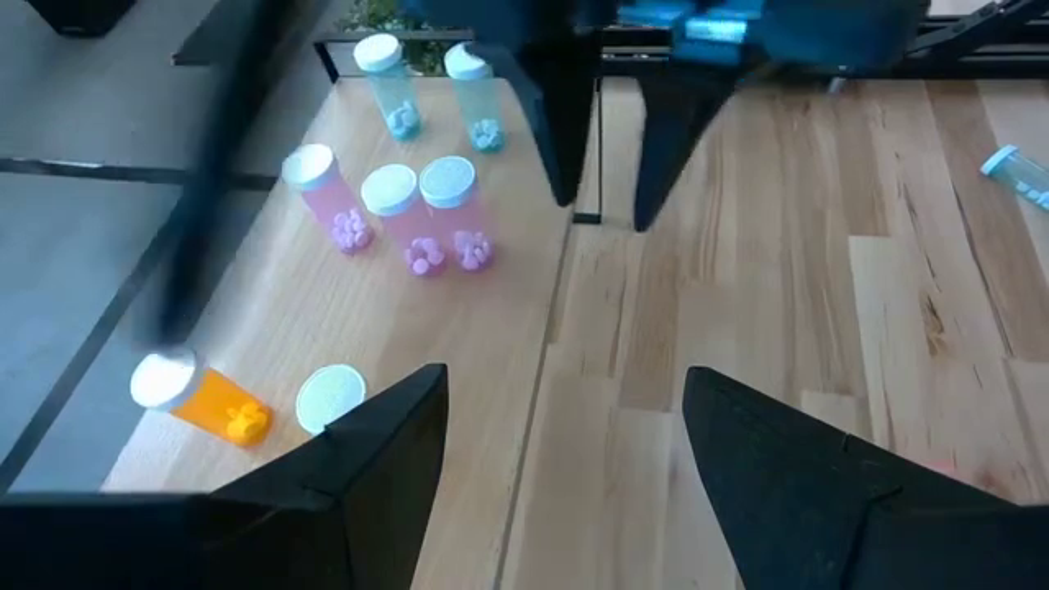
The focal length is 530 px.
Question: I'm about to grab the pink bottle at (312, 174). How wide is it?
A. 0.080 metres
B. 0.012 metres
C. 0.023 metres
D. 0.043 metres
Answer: C. 0.023 metres

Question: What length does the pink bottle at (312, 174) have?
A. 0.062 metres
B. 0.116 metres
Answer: A. 0.062 metres

